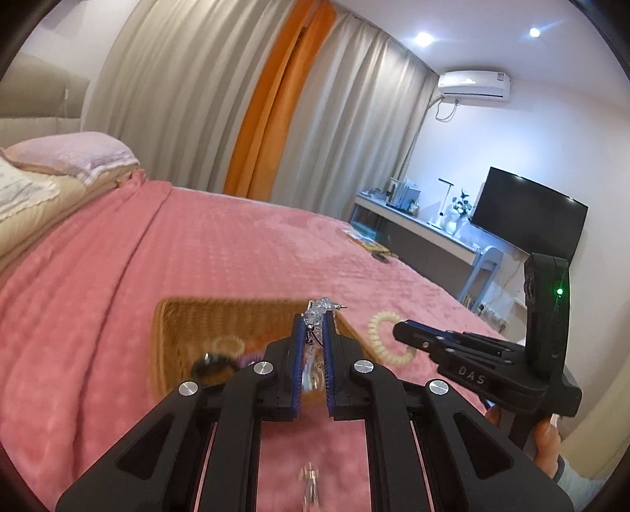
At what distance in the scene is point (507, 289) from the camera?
4.690 feet

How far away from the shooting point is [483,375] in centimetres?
11.0

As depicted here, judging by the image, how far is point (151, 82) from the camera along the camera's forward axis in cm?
114.2

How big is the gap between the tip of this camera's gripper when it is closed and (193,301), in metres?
0.249

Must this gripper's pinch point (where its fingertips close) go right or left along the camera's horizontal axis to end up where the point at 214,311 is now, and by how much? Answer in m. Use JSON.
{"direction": "left", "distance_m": 0.146}

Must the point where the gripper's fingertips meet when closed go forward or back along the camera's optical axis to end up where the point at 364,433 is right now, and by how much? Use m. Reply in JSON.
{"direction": "forward", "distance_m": 0.120}

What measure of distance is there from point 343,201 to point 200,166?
1.387 m

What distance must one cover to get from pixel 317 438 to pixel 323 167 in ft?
7.071

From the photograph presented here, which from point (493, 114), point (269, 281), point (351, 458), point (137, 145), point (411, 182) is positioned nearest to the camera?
point (351, 458)

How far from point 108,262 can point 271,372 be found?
488 millimetres

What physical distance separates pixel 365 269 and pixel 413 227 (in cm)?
109.1

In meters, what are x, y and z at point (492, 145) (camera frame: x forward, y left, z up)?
(1.549, -1.596, 1.033)

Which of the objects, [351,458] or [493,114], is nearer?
[351,458]

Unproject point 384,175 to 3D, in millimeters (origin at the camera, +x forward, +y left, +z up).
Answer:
(2421, -752, 918)

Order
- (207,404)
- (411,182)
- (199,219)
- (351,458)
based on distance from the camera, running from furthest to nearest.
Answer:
(411,182) → (199,219) → (351,458) → (207,404)

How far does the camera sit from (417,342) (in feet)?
0.610

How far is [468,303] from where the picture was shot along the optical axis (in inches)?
65.23

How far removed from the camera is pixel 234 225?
859 mm

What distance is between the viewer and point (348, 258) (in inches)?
35.74

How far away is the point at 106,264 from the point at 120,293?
0.299ft

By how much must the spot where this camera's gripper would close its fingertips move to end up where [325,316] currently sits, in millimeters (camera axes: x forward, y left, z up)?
(-10, -6, 7)

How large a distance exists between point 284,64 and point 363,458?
7.455ft

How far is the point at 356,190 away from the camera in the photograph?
235.4cm

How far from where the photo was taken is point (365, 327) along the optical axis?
0.496 m

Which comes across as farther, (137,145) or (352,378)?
(137,145)

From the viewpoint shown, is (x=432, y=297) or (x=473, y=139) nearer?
(x=432, y=297)

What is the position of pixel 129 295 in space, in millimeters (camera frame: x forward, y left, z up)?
(329, 321, -60)
